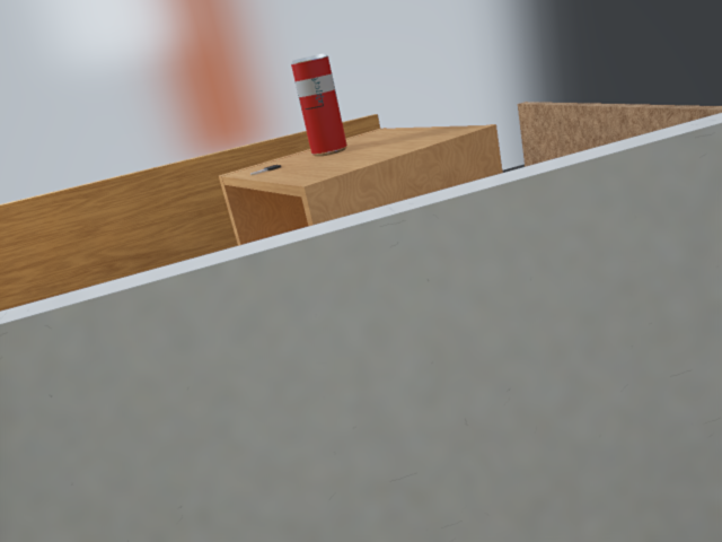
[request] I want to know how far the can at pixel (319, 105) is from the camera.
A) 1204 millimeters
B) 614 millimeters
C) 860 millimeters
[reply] C
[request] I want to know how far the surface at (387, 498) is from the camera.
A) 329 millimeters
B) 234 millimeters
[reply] A
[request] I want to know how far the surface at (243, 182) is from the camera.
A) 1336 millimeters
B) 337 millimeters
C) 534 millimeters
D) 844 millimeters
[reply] D
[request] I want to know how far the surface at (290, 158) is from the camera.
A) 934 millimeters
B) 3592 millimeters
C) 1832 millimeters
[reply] A
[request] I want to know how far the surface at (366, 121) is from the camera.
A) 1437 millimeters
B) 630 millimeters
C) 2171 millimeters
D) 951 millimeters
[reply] A
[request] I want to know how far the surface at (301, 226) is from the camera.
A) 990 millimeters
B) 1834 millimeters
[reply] A
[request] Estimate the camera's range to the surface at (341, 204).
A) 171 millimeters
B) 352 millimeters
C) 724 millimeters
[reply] C
